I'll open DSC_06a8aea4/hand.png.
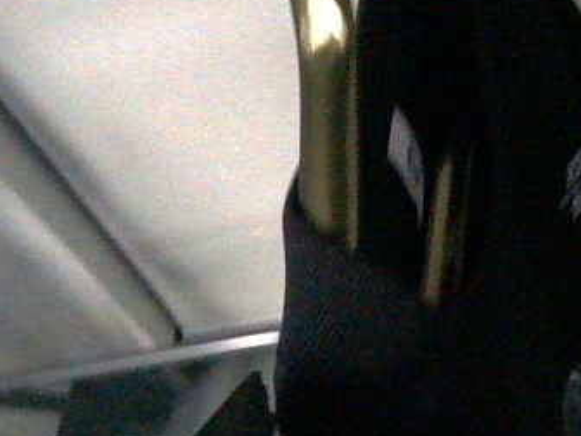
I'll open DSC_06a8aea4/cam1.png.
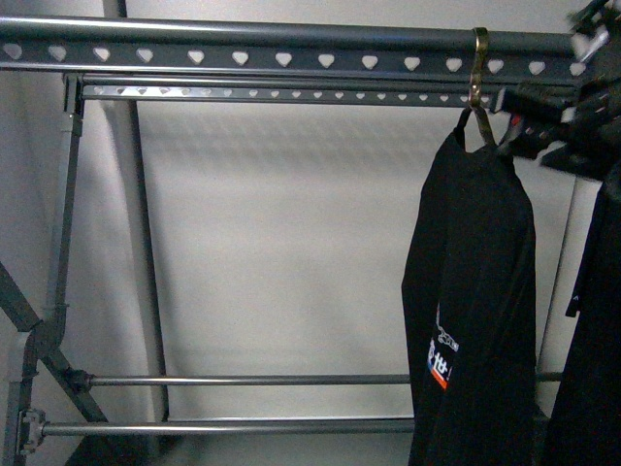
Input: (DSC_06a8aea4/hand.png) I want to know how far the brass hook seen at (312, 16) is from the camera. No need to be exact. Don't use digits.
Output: Ten centimetres.
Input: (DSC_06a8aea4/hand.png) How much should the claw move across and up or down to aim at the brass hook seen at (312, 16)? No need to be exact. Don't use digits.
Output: Left one centimetre, then up five centimetres.
